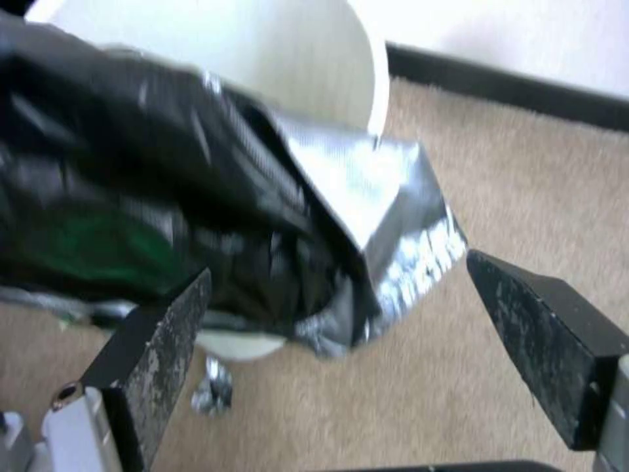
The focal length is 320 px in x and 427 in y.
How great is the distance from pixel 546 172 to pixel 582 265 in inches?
5.28

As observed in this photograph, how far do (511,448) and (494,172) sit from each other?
32.7 centimetres

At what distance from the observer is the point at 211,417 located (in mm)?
392

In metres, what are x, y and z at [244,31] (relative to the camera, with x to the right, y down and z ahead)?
(-0.078, -0.175, 0.357)

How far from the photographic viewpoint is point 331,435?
1.298 feet

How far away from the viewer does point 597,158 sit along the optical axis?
1.888 feet

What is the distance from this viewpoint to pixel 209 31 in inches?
13.80

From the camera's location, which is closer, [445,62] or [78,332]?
[78,332]

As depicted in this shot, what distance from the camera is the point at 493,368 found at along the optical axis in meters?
0.427

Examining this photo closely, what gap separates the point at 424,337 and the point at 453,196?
189 mm

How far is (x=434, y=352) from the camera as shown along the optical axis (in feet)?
1.426

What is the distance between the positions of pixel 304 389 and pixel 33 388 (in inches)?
13.15

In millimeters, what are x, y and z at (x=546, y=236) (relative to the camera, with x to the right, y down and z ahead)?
(377, -3, 507)

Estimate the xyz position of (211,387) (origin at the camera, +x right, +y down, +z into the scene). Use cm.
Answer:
(-12.4, 13.7, 38.8)

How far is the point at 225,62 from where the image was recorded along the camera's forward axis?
1.236 feet

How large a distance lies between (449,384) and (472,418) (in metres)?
0.040

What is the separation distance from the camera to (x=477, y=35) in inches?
23.23

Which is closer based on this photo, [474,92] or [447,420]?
[447,420]

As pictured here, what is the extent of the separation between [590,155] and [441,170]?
0.295 m

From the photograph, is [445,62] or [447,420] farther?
[445,62]

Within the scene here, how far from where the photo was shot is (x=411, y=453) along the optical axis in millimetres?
394
